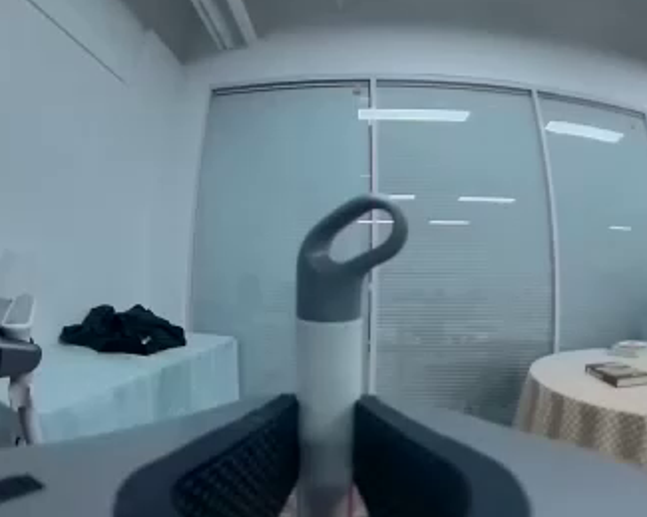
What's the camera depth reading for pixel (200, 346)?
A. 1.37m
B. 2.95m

A

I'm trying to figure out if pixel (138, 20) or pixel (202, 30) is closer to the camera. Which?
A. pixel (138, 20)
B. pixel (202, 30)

A

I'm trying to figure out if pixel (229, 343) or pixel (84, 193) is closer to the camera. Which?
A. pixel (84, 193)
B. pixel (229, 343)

A

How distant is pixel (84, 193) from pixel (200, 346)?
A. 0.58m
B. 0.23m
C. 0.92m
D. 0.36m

C

